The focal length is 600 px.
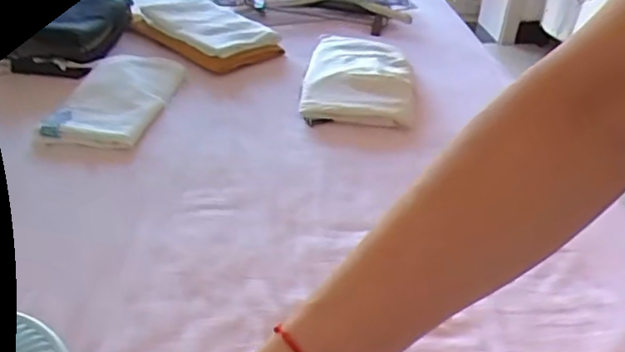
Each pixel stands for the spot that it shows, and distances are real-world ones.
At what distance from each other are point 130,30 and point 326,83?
0.438 m

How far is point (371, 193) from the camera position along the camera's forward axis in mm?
744

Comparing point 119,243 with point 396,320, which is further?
point 119,243

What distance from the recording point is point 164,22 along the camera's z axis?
1070mm

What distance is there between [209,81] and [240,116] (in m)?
0.113

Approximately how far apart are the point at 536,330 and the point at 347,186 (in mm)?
280

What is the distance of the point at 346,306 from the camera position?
0.970ft

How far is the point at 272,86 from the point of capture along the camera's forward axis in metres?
1.032

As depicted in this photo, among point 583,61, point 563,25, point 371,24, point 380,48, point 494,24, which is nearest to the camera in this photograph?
point 583,61

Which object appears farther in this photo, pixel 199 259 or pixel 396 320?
pixel 199 259

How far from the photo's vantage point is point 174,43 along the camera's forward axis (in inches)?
42.10

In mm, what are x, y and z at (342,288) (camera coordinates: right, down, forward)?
(14, 55, 295)

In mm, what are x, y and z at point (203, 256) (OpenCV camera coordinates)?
(-119, 88, 653)

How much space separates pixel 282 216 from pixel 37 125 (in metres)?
0.381

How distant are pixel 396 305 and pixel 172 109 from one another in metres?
0.655

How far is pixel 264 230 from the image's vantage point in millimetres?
693

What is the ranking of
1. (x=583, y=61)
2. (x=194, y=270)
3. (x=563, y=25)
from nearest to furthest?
1. (x=583, y=61)
2. (x=194, y=270)
3. (x=563, y=25)

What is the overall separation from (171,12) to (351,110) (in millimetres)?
422

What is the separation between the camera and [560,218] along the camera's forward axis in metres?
0.303

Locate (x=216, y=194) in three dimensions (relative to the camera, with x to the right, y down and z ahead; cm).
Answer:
(-11.9, 2.3, 74.3)

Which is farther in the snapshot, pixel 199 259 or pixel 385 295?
pixel 199 259

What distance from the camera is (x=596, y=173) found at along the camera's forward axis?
29.4 centimetres

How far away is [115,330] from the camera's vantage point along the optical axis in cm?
56.0
